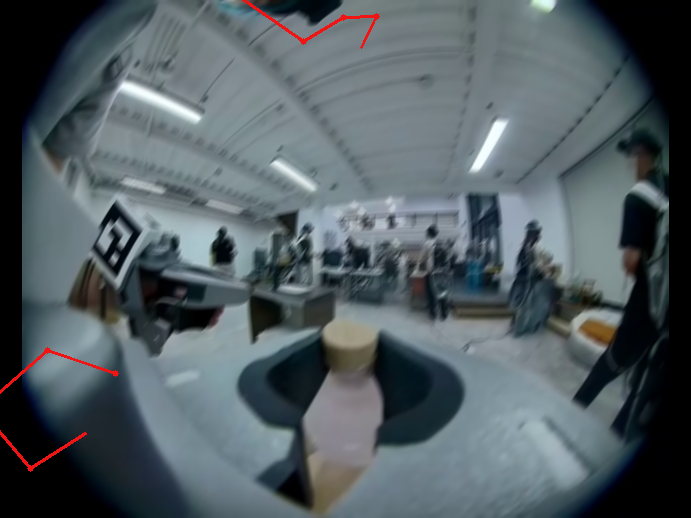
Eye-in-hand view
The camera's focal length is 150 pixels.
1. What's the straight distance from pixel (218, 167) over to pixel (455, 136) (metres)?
4.51
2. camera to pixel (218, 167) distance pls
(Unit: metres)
2.40
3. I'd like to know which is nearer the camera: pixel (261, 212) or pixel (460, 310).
pixel (460, 310)
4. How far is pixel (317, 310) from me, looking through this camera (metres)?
1.25
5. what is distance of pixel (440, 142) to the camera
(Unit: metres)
1.94
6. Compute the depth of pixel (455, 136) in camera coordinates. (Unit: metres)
1.73
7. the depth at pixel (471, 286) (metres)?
4.05
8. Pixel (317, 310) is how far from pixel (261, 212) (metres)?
5.36
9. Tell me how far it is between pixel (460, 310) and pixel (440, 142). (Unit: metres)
3.14
